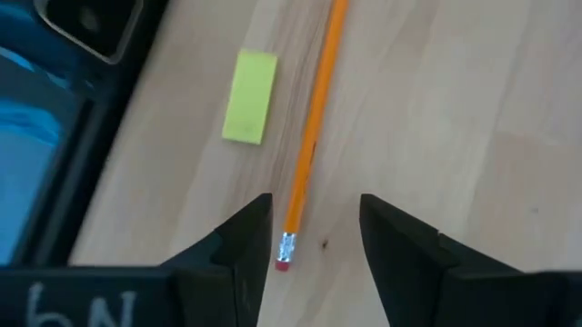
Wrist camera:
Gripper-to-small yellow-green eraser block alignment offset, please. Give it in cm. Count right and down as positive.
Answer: -2.9, -4.4
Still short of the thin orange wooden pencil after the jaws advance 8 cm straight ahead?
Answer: no
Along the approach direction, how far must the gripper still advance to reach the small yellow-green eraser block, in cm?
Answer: 6.2
